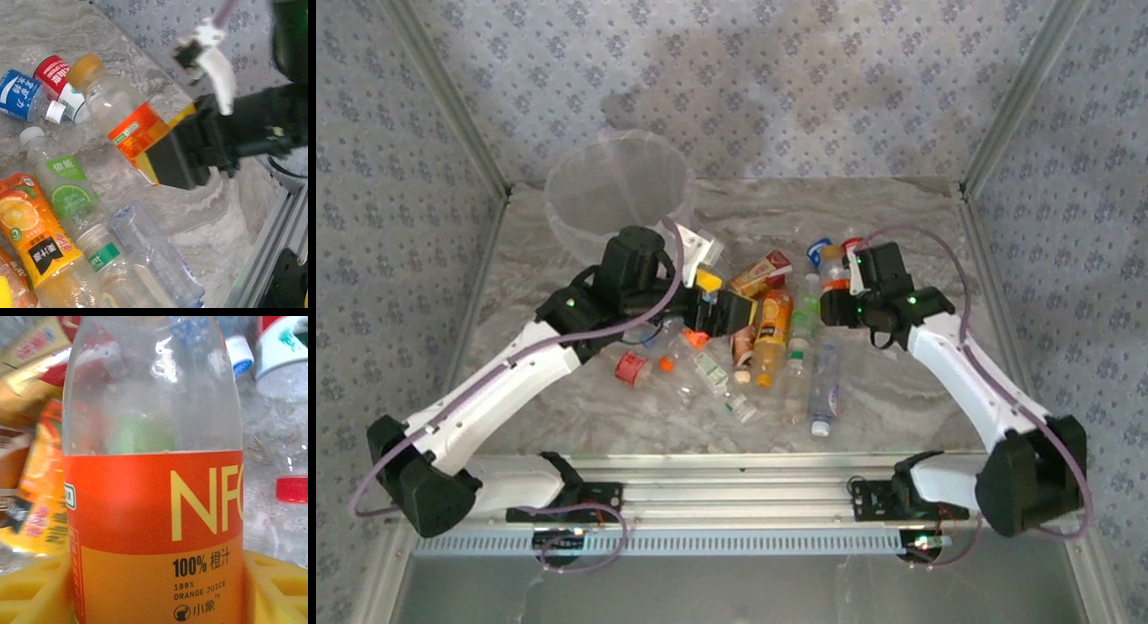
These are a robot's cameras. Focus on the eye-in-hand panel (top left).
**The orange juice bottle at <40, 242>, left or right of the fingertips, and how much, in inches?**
4.9 left

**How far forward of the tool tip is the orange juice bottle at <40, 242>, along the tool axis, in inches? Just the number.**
7.4

